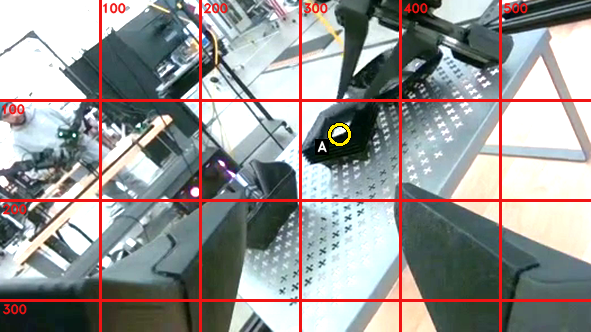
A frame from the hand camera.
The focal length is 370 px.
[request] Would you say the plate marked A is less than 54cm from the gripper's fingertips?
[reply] yes
